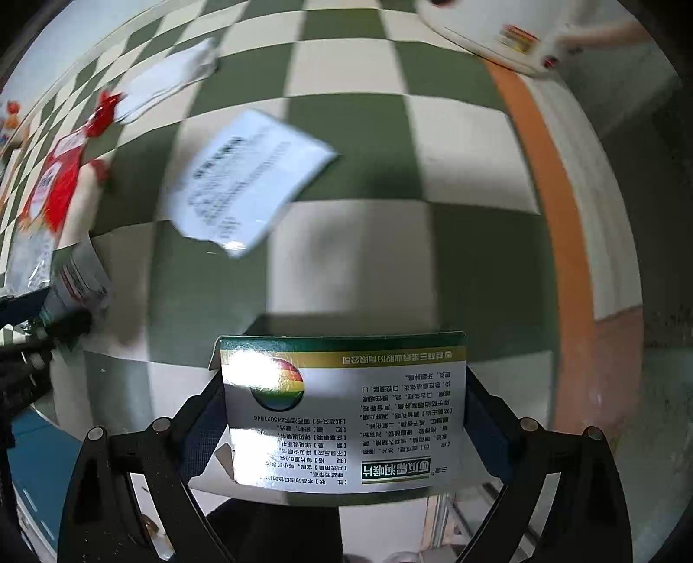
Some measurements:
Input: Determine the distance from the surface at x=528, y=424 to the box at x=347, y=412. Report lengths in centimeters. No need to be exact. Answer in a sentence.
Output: The vector from the surface at x=528, y=424 to the box at x=347, y=412 has a length of 7 cm.
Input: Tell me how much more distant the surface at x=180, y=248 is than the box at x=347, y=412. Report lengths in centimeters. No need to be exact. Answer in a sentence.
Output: The depth gap between the box at x=347, y=412 and the farther surface at x=180, y=248 is 4 cm.
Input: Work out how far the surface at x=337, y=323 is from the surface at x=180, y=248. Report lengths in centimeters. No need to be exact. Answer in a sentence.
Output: The real-world distance between the surface at x=337, y=323 and the surface at x=180, y=248 is approximately 10 cm.
